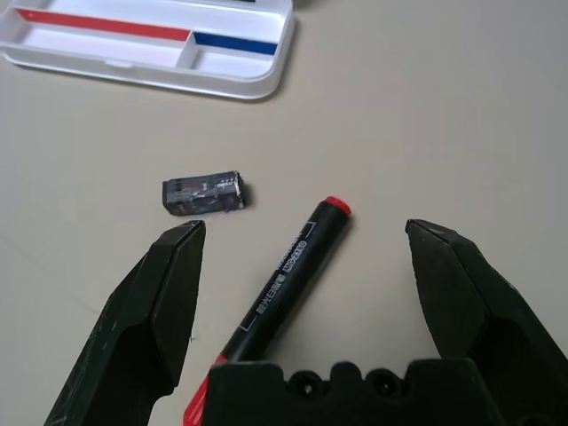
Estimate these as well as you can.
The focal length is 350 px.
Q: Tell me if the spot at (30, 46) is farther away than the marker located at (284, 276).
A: Yes.
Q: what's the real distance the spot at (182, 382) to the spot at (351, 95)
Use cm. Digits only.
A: 19.1
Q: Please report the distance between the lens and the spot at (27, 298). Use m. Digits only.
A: 0.172
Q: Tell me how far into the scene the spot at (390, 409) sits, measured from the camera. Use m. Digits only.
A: 0.054
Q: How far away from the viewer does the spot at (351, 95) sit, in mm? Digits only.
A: 227
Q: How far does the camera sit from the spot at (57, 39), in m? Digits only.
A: 0.249
